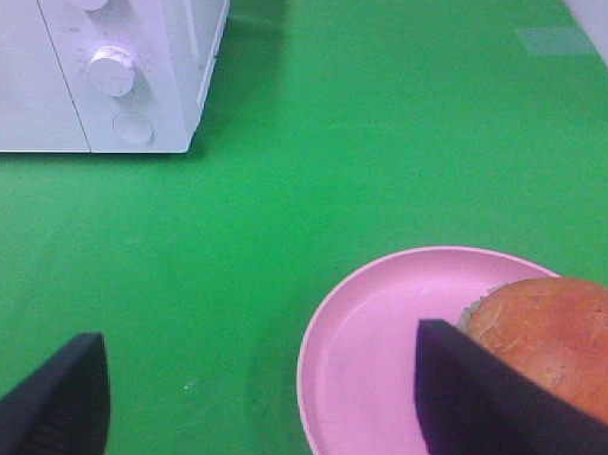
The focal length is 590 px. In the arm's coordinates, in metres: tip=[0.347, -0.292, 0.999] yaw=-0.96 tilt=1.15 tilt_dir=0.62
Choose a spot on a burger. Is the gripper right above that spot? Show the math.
Burger: at (561, 334)
Going straight down, the gripper lands: below the image
Error right in the image ~ 0.146 m
Error up in the image ~ 0.094 m
Image right, in the arm's axes = (cos(yaw), sin(yaw)) = (cos(-0.96), sin(-0.96)) = (0.574, -0.819)
Image up, in the arm's axes = (-sin(yaw), cos(yaw)) = (0.819, 0.574)
Move = error right * image right + error up * image up = 0.146 * (0.574, -0.819) + 0.094 * (0.819, 0.574) = (0.161, -0.066) m
New position = tip + move = (0.347, -0.292) + (0.161, -0.066) = (0.508, -0.358) m
Distance to move = sqrt(0.161**2 + (-0.066)**2) = 0.174 m
Lined up (within 0.02 m)? 0.174 >= 0.02, so no
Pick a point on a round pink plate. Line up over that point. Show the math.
Round pink plate: at (378, 375)
Going straight down, the gripper lands: below the image
Error right in the image ~ 0.083 m
Error up in the image ~ 0.135 m
Image right, in the arm's axes = (cos(yaw), sin(yaw)) = (cos(-0.96), sin(-0.96)) = (0.574, -0.819)
Image up, in the arm's axes = (-sin(yaw), cos(yaw)) = (0.819, 0.574)
Move = error right * image right + error up * image up = 0.083 * (0.574, -0.819) + 0.135 * (0.819, 0.574) = (0.158, 0.010) m
New position = tip + move = (0.347, -0.292) + (0.158, 0.010) = (0.505, -0.282) m
Distance to move = sqrt(0.158**2 + 0.010**2) = 0.158 m
Lined up before moving (within 0.02 m)? 0.158 >= 0.02, so no
